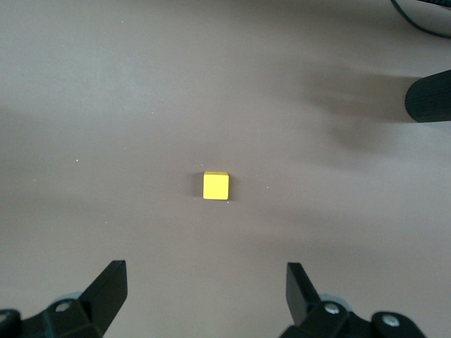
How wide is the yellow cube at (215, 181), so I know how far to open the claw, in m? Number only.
0.049

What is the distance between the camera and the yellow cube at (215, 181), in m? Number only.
0.543

